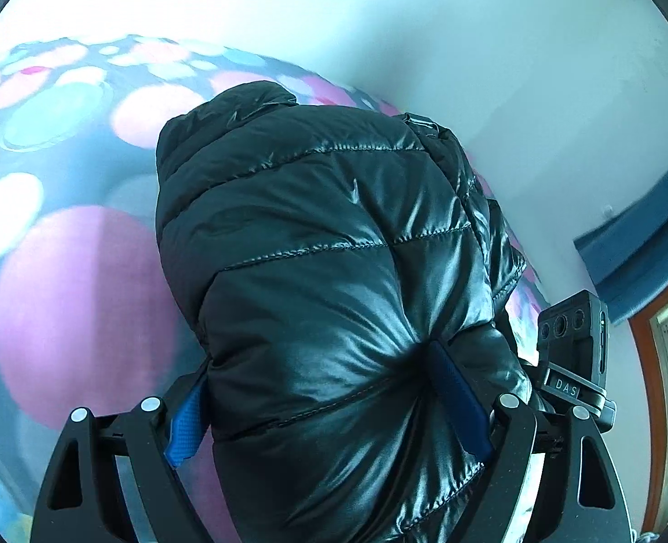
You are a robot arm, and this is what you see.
### Along the viewing direction, how far away is the plain pale wall at x=467, y=60, in centimetres? Number only.
60.2

### Depth of the spot at pixel x=548, y=276 from the viewer, in centimetres? Number only.
68.0

### Guess how far the spot at pixel x=549, y=222 is from the lens. Give it in centimetres. Number only.
67.7

### Out of the spot at pixel x=334, y=81 and the spot at pixel x=107, y=360, which one is the farther away?
spot at pixel x=334, y=81

### What's the straight distance from the plain pale wall at x=467, y=60 over to the spot at pixel x=549, y=222, in centimetres? Number only.
56.2

### Say whether the spot at pixel x=294, y=436 is located less than 11 centimeters from the camera that shot this. Reply YES or NO.
YES

